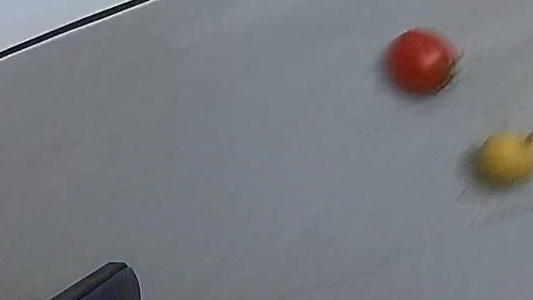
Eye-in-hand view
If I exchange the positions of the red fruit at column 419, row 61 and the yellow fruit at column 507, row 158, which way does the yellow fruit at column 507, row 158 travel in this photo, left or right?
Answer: left
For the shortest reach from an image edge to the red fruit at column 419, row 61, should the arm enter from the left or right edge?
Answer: right
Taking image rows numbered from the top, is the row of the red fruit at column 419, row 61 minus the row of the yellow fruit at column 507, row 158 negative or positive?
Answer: negative
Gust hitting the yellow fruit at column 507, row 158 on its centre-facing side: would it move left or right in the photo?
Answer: right
